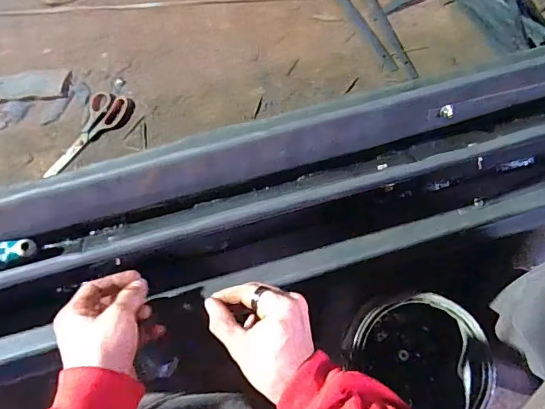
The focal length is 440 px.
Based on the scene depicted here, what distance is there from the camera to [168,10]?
0.87 metres

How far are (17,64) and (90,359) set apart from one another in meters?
0.78

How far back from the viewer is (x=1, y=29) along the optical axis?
926mm

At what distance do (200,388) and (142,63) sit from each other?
60.4cm

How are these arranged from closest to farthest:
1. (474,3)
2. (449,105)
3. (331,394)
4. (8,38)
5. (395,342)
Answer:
(331,394)
(449,105)
(395,342)
(474,3)
(8,38)

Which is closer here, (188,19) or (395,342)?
(395,342)

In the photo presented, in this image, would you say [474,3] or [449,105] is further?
[474,3]

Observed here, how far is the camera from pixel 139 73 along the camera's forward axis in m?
0.87

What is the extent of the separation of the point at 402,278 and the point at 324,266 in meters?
0.28

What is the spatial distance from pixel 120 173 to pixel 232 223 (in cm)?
13.7

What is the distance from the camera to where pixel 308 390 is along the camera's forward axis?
1.198 feet

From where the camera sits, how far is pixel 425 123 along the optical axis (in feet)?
1.61

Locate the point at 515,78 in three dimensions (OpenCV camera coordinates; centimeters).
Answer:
(28.1, -14.6, 47.7)

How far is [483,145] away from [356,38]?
505mm

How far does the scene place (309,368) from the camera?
373 mm

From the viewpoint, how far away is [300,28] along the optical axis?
0.88 m

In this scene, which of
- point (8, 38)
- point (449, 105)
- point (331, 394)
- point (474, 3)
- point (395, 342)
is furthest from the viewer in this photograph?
point (8, 38)

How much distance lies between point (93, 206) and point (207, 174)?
4.93 inches

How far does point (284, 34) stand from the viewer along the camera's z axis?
0.87 metres

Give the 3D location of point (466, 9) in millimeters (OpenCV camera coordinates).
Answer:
(394, -396, 842)

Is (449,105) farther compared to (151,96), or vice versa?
(151,96)

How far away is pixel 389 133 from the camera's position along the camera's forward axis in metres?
0.49

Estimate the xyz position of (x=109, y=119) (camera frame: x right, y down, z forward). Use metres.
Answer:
(-0.312, -0.164, 0.862)
